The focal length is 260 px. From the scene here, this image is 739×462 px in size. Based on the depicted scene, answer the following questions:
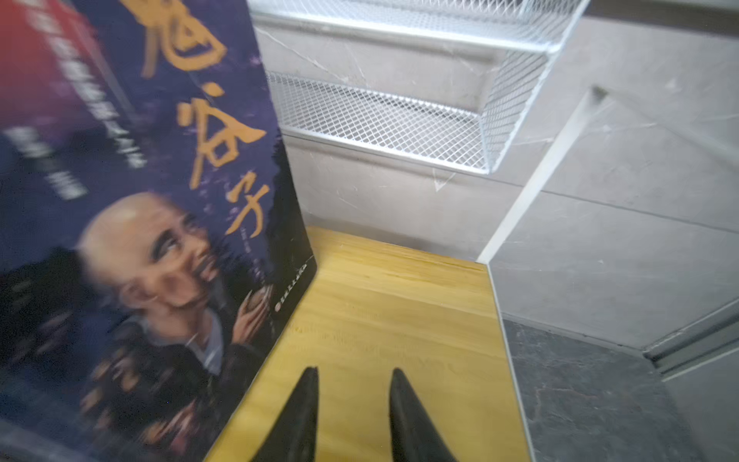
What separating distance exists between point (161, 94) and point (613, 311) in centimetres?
61.8

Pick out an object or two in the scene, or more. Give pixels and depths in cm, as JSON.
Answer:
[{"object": "shelf", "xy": [399, 304], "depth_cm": 21.2}]

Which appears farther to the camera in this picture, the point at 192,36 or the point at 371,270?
the point at 371,270

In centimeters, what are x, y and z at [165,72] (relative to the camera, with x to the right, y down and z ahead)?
(-7.3, -5.8, 10.1)

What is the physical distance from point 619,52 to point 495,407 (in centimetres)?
31.5

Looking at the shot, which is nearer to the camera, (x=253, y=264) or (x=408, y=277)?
(x=253, y=264)

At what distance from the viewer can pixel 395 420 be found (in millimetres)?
80

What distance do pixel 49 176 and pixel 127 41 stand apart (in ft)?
0.16

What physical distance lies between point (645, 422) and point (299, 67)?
0.65 m

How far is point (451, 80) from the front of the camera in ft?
0.94

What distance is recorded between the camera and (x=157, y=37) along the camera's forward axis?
0.10 metres

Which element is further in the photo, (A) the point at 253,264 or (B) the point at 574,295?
(B) the point at 574,295

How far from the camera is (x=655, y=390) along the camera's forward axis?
1.303ft

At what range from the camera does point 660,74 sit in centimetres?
24.4

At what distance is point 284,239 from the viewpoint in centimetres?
18.0

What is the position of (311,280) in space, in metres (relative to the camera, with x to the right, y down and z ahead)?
(-0.034, 0.038, 0.216)

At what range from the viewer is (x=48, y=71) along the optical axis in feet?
0.25

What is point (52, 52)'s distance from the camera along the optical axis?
0.250 feet
